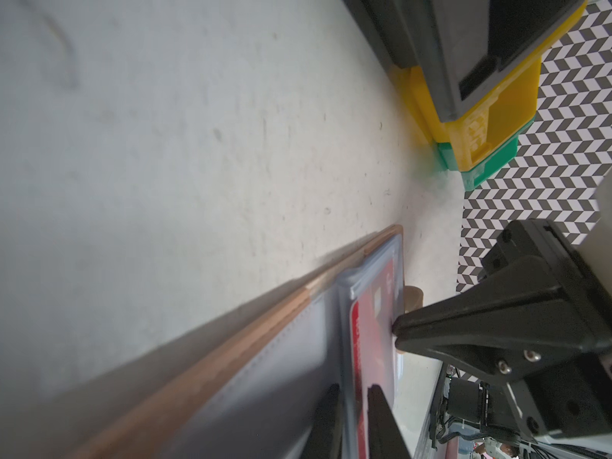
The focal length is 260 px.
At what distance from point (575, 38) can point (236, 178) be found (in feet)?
2.77

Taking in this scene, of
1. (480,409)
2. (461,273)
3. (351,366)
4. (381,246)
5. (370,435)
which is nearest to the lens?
(370,435)

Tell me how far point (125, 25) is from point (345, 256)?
0.08 meters

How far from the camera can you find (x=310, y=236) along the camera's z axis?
80 mm

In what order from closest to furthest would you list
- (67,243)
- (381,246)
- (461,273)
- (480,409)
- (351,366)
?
(67,243) → (351,366) → (381,246) → (480,409) → (461,273)

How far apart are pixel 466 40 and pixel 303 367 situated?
11.9 centimetres

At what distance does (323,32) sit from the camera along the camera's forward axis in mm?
80

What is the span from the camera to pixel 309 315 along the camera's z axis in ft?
0.26

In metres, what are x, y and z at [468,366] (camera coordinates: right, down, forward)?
(0.092, 0.073, 0.132)

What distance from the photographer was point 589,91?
0.50 m

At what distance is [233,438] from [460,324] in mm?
106

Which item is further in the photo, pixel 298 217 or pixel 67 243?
pixel 298 217

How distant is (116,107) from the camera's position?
42 mm

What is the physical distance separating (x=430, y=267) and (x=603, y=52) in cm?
64.5

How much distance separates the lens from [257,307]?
6.5 centimetres

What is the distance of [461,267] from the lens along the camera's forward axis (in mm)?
712

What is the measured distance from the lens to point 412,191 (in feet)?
0.64

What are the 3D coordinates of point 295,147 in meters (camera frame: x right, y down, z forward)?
(-0.002, -0.021, 0.073)

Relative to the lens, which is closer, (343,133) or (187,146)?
(187,146)

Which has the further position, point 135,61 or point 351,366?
point 351,366

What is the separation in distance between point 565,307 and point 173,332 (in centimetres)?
14.8

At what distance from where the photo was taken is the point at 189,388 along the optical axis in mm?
52

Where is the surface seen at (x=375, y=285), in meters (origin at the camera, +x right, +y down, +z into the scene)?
(0.032, 0.023, 0.110)
